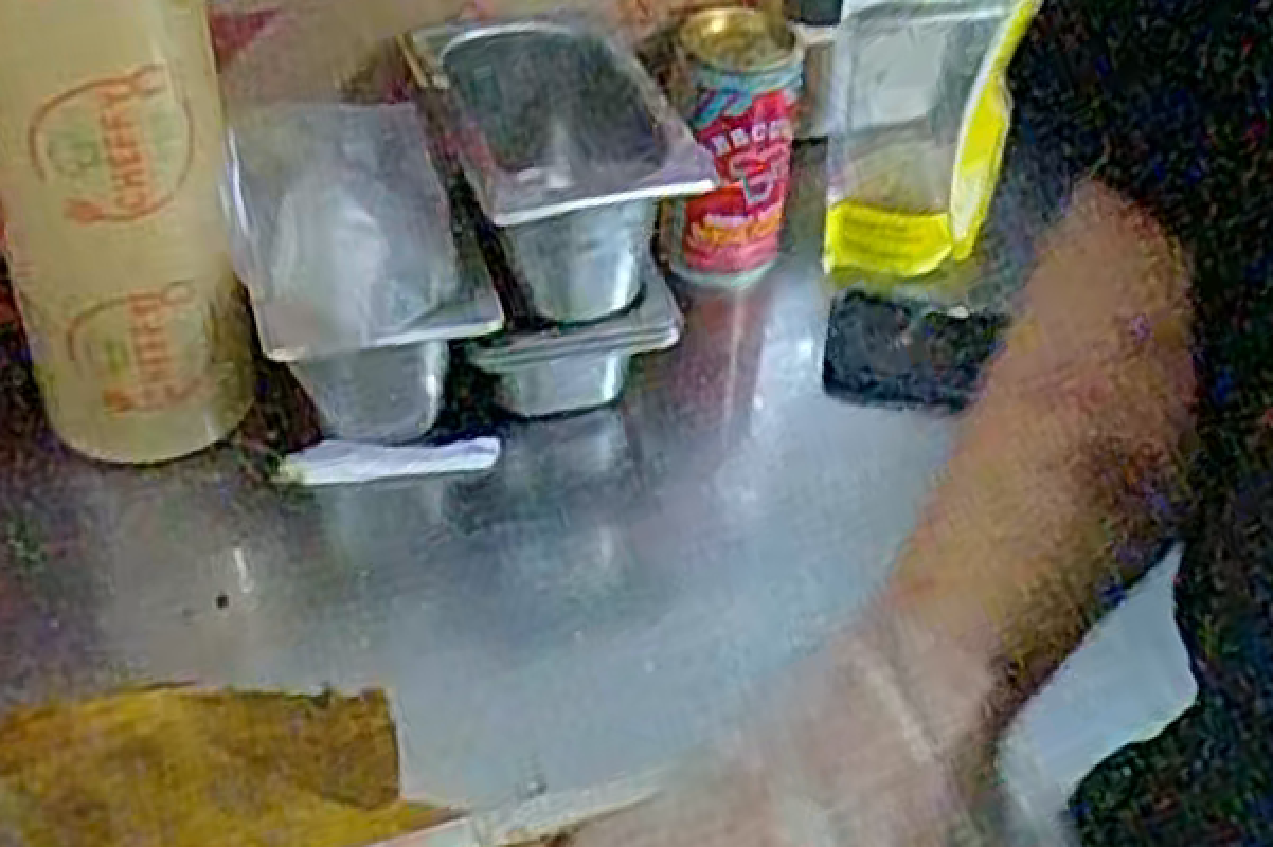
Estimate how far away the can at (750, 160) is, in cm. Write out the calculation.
Edge pixels: (741, 7), (730, 289)
Real span ≈ 15.9 cm
Apparent span = √((741 − 730)² + (289 − 7)²) = 282 px
Focal length ≈ 1510 px
Depth = focal length × real span / apparent span = 1510 × 15.9 / 282 = 85.1 cm
